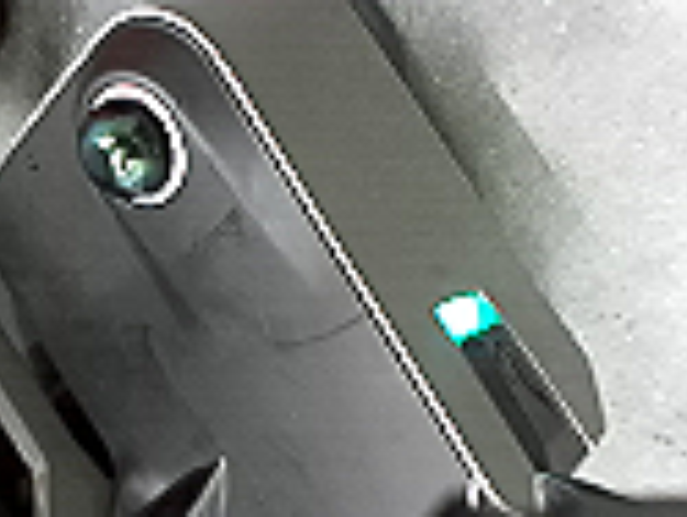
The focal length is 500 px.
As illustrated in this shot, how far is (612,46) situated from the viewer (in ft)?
1.225

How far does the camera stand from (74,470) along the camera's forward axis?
29.3cm

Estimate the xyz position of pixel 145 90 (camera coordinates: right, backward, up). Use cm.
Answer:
(-8.1, -19.9, 6.9)

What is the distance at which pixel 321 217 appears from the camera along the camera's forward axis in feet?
0.630

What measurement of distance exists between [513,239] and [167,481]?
1.125 feet

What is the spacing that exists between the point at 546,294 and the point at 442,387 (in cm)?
30.7

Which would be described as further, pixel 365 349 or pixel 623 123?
pixel 623 123

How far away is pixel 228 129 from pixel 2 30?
537mm

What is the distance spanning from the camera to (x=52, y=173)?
0.256 metres

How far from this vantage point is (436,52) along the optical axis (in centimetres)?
41.5

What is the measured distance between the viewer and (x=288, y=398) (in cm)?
22.9

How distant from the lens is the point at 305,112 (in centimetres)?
20.9

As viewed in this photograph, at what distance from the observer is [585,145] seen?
1.337ft

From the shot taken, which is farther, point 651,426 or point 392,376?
point 651,426

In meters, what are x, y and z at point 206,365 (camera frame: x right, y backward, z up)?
(-0.069, -0.247, -0.054)

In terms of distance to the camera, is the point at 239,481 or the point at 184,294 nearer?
the point at 184,294

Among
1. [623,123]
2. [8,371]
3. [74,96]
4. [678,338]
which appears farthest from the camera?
[678,338]

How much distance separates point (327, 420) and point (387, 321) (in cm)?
6.1

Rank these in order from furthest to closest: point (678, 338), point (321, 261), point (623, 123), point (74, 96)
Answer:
point (678, 338)
point (623, 123)
point (74, 96)
point (321, 261)

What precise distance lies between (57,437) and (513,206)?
391 mm

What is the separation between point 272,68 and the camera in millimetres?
206

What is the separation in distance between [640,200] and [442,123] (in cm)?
17.0

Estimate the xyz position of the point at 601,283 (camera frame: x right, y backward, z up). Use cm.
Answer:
(22.7, -44.9, -2.2)
